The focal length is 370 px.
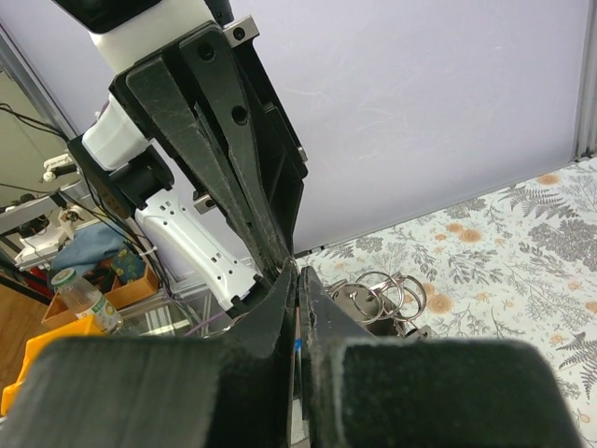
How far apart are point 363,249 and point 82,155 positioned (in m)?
0.532

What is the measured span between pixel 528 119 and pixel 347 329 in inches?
35.28

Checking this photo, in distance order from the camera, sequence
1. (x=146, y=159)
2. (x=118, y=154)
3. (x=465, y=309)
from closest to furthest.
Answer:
(x=118, y=154), (x=146, y=159), (x=465, y=309)

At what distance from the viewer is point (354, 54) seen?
679 millimetres

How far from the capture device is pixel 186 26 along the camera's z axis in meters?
0.170

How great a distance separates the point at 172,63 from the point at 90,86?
0.592 metres

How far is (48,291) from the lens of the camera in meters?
1.532

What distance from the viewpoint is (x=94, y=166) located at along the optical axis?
1.548 feet

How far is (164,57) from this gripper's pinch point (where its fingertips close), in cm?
11.9

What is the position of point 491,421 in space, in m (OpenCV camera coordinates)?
(0.016, 0.016, 0.030)

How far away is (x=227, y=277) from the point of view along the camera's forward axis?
1.715 ft

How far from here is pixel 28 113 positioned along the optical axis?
0.647 m

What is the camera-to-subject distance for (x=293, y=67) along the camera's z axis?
0.680 m

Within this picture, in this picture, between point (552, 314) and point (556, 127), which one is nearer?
point (552, 314)

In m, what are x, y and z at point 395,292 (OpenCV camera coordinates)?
(0.165, 0.114, 0.648)

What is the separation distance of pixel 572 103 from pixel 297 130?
601 mm

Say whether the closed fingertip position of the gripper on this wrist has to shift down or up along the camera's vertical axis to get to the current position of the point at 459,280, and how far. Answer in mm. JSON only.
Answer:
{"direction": "down", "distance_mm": 71}

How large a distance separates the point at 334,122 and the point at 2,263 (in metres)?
1.495

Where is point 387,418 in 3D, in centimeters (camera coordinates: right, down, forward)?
(0.7, 1.6, 3.0)

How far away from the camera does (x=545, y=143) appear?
0.826m

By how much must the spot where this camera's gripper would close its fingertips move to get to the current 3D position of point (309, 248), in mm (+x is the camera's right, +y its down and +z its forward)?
(19, 32, 750)

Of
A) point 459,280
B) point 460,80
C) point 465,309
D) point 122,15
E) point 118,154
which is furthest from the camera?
point 460,80

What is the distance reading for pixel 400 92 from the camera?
72.7 centimetres

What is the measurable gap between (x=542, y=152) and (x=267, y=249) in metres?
0.897

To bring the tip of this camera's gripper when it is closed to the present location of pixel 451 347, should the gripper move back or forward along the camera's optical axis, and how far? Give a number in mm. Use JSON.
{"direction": "back", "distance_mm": 116}

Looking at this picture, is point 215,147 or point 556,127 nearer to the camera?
point 215,147

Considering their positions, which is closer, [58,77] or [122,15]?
[122,15]
